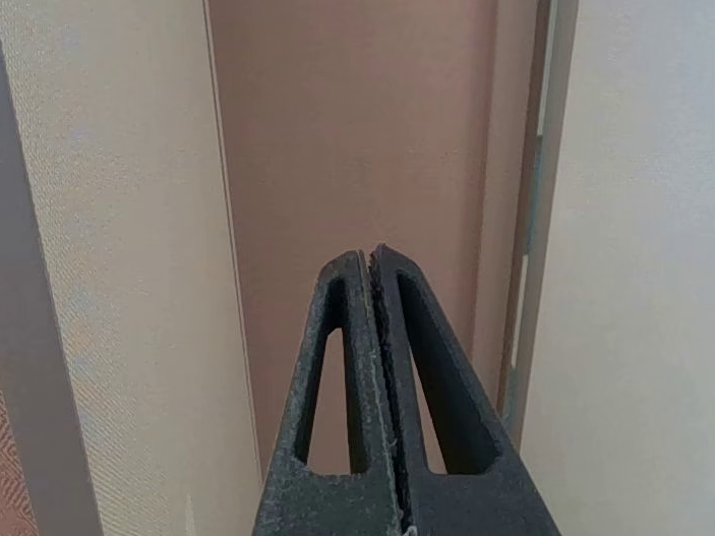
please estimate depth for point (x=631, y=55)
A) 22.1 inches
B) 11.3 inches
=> A) 22.1 inches
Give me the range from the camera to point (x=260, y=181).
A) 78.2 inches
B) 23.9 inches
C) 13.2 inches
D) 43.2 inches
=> B) 23.9 inches
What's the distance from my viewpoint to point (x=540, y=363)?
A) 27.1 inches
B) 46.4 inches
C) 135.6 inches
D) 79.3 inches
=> A) 27.1 inches
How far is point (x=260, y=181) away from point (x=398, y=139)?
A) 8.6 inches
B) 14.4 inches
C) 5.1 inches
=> C) 5.1 inches
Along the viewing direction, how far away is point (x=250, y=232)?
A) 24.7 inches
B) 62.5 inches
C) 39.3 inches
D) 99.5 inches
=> A) 24.7 inches
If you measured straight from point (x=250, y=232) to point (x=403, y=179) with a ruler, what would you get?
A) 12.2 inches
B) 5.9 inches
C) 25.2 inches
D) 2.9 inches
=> B) 5.9 inches
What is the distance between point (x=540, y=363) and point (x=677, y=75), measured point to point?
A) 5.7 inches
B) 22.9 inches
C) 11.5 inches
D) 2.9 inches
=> C) 11.5 inches
